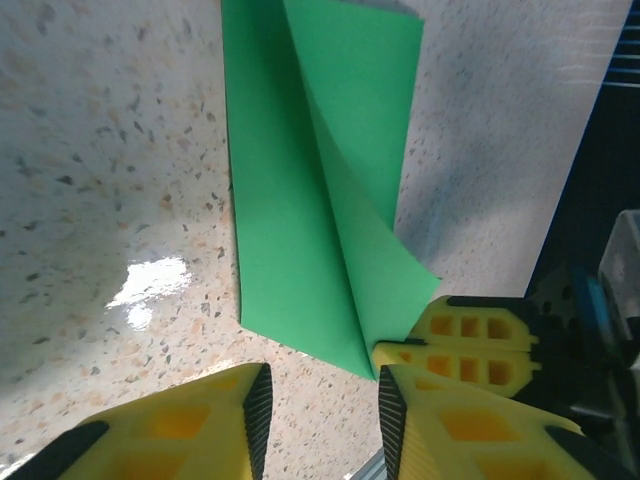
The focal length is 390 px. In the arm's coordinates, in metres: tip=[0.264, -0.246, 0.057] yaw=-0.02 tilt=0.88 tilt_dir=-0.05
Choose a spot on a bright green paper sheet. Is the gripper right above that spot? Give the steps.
Bright green paper sheet: at (321, 70)
Spot straight below the gripper: (208, 304)
Error right in the image ~ 0.053 m
Error up in the image ~ 0.063 m
Image right, in the arm's axes = (cos(yaw), sin(yaw)) = (cos(-0.02), sin(-0.02)) = (1.000, -0.020)
Image up, in the arm's axes = (-sin(yaw), cos(yaw)) = (0.020, 1.000)
Move = error right * image right + error up * image up = 0.053 * (1.000, -0.020) + 0.063 * (0.020, 1.000) = (0.054, 0.062) m
New position = tip + move = (0.264, -0.246) + (0.054, 0.062) = (0.318, -0.184) m
Length of the move = sqrt(0.054**2 + 0.062**2) = 0.082 m
Lined up (within 0.02 m)? 0.082 >= 0.02, so no
